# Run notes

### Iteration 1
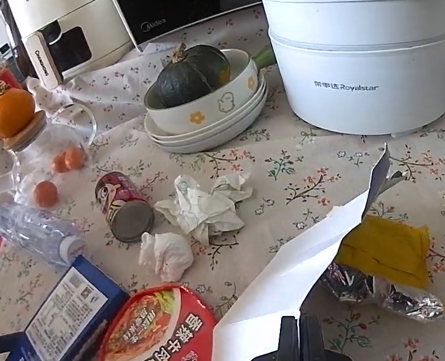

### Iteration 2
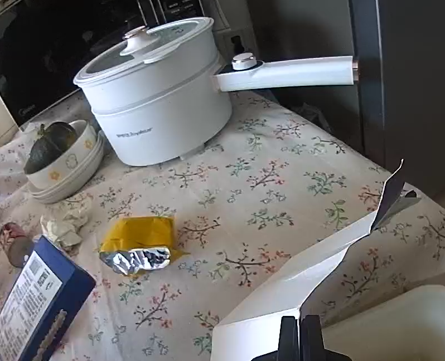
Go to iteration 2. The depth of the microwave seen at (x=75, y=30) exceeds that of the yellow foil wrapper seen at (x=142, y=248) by 23.7 cm.
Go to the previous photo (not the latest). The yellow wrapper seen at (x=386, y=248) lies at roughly 22.0 cm from the camera.

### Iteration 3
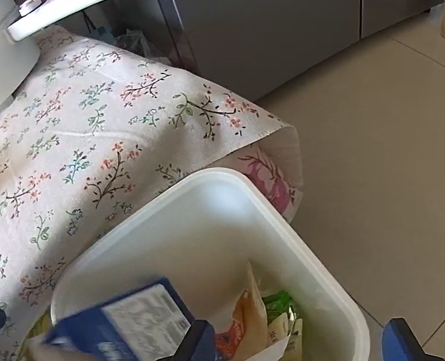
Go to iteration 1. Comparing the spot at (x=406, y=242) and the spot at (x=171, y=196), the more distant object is the spot at (x=171, y=196).
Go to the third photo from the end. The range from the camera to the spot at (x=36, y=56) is 53.5 cm.
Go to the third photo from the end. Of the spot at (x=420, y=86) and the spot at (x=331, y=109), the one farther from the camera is the spot at (x=331, y=109).
